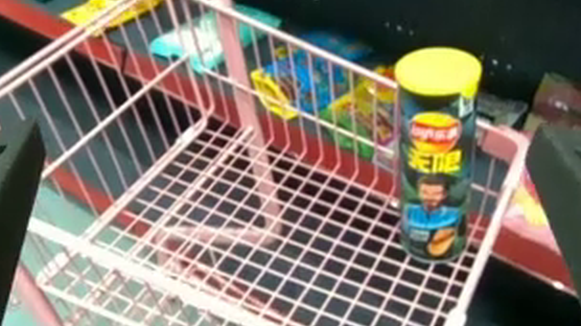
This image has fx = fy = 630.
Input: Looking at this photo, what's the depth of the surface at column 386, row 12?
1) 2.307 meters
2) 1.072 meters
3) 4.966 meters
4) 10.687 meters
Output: 2)
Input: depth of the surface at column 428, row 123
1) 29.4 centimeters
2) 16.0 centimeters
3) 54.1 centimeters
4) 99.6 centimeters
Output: 3)
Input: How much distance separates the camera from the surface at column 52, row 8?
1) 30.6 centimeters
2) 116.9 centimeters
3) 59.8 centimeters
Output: 2)
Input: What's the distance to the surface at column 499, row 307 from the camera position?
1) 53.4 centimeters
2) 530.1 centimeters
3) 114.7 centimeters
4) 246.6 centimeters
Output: 3)
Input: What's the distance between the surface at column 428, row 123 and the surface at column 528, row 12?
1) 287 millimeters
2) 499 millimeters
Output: 2)
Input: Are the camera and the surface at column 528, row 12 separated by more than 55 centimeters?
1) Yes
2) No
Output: 1)
